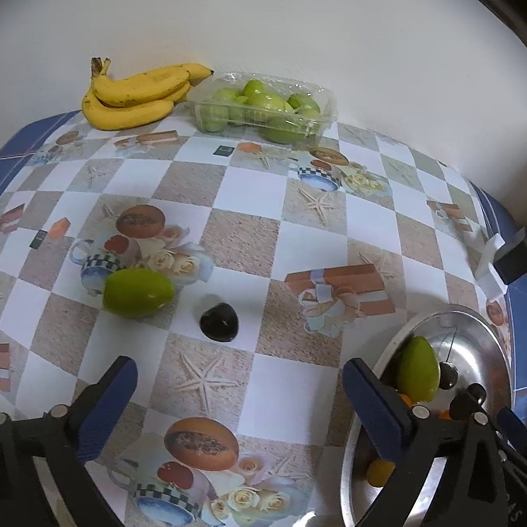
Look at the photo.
<question>Can I get the width of the loose dark cherry? Reply in plain English.</question>
<answer>From the image, the width of the loose dark cherry is estimated at 1.0 inches.</answer>
<question>Say how far the loose green fruit located at x=139, y=293 is from the bananas located at x=136, y=95. Reply in plain English.</question>
<answer>The distance from the loose green fruit to the bananas is 12.0 inches.</answer>
<question>Which object has the greater depth, the bananas or the loose dark cherry? Reply in plain English.</question>
<answer>Of the bananas and the loose dark cherry, the one sitting further away is the bananas.</answer>
<question>Find the real distance, not the image one, between the desk located at x=245, y=211 and the loose dark cherry located at x=219, y=322. Reply in plain English.</question>
<answer>The straight-line distance between the desk and the loose dark cherry is 4.6 inches.</answer>
